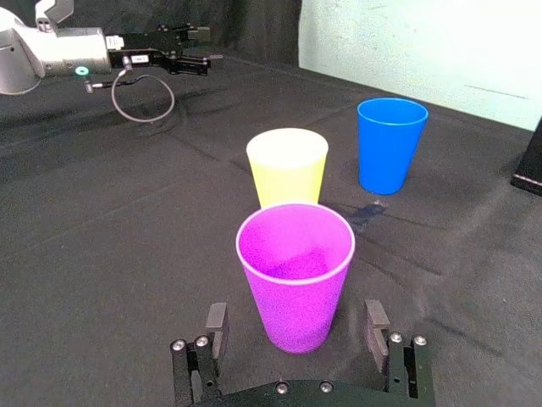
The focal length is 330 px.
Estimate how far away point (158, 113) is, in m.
0.55
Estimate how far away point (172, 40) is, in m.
0.46
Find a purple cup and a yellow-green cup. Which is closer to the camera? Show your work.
Purple cup: at (296, 248), depth ≈ 22.4 cm
Yellow-green cup: at (286, 157), depth ≈ 29.0 cm
Compare the depths: 22.4 < 29.0
Closer: purple cup
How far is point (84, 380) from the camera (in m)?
0.21
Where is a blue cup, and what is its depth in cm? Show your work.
Location: (381, 114)
Edges: (392, 97), (392, 192)
Apparent span = 192 - 97 = 95 px
Physical span ≈ 9.6 cm
Depth = focal length * physical span / apparent span = 330 * 9.6 / 95 = 33.3 cm
